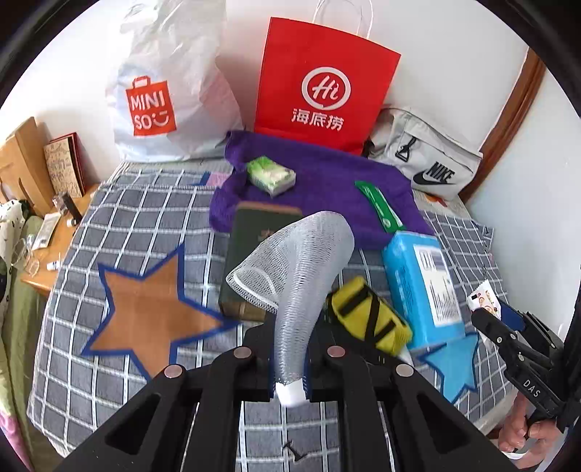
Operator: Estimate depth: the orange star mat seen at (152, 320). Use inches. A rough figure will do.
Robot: About 8 in from the camera.
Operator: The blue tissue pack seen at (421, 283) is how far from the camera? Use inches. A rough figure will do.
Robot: Estimated at 9 in.
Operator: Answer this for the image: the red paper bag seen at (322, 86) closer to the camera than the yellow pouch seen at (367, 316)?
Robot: no
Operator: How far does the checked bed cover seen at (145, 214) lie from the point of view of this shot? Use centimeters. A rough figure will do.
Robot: It's about 28 cm away.
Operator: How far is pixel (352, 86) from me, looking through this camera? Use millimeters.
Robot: 295 mm.
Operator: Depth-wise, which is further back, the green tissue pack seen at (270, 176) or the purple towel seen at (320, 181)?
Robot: Farther: the purple towel
